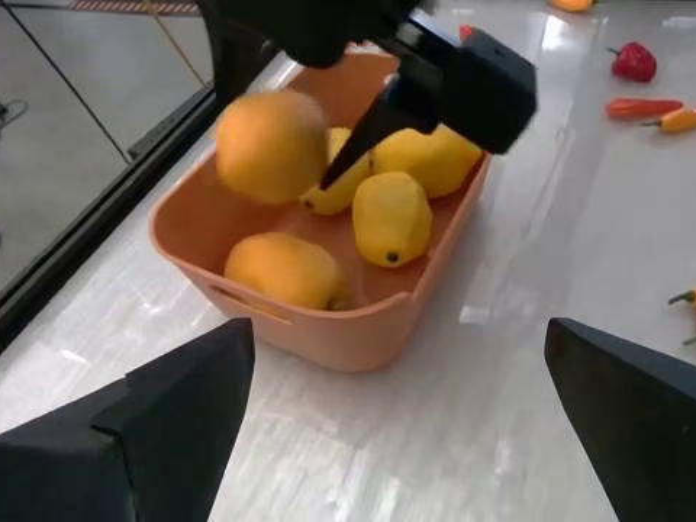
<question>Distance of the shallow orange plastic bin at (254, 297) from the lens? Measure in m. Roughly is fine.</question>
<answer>0.21</answer>
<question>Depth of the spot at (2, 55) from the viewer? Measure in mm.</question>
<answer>2922</answer>
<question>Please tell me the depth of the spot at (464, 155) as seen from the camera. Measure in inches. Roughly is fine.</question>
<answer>12</answer>
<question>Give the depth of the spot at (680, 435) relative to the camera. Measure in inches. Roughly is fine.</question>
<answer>3</answer>
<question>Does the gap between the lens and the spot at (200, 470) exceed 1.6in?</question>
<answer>yes</answer>
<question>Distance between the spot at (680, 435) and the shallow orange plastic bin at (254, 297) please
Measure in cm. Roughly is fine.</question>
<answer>16</answer>
